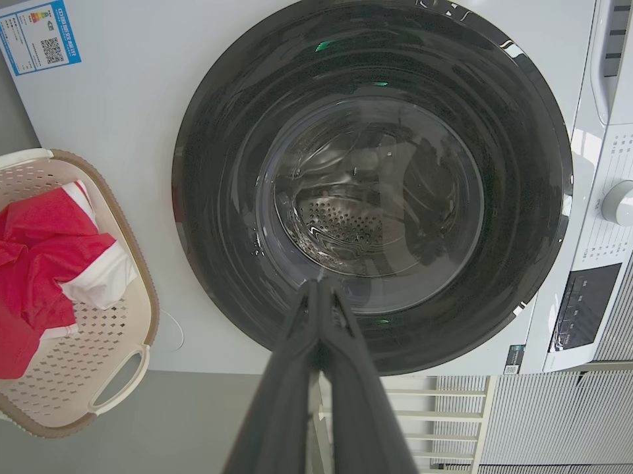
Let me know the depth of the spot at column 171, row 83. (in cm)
34.3 centimeters
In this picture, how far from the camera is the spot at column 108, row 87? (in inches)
14.0 inches
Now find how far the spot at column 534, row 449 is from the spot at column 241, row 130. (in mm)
2046 millimeters
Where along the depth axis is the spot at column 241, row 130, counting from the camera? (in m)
0.343 meters
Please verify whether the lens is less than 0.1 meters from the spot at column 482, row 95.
no
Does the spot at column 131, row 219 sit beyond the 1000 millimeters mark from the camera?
no
